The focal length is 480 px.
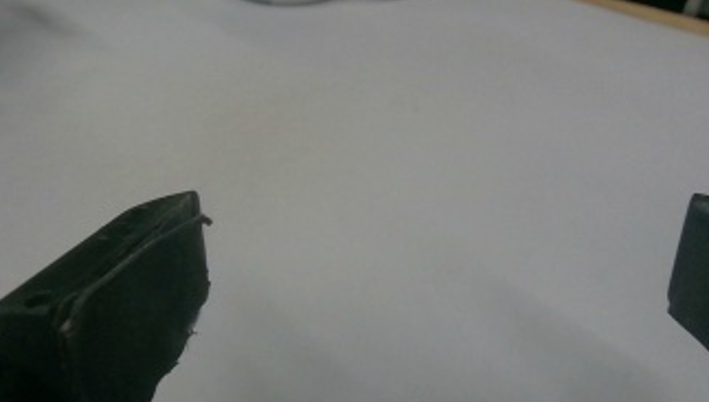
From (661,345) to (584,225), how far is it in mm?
58

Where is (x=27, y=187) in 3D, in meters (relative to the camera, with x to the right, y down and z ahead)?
(-0.148, -0.006, 0.226)

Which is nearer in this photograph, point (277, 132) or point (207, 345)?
point (207, 345)

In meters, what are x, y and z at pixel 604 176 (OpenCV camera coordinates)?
(0.121, -0.012, 0.221)

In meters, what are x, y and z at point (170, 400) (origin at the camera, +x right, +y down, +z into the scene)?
(-0.056, 0.061, 0.152)

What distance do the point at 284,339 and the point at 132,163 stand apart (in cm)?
12.8

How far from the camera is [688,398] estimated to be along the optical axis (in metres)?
0.144

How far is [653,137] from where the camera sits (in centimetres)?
24.4

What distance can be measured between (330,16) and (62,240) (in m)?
0.247

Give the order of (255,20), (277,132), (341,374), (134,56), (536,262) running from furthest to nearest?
(255,20) > (134,56) > (277,132) > (536,262) > (341,374)

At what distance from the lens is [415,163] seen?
232mm

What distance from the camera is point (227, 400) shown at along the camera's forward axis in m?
0.151

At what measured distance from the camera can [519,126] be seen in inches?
9.97

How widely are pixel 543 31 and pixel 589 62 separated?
0.052 m

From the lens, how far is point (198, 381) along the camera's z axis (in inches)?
6.14

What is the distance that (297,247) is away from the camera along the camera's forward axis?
0.196 metres

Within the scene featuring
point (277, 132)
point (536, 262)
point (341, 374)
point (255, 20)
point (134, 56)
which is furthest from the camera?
point (255, 20)

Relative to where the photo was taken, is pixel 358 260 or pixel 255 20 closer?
pixel 358 260

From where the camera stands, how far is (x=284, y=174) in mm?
228

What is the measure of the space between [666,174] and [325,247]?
168 millimetres

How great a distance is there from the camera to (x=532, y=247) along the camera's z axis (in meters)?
0.191

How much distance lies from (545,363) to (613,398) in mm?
22

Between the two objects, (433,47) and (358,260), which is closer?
(358,260)
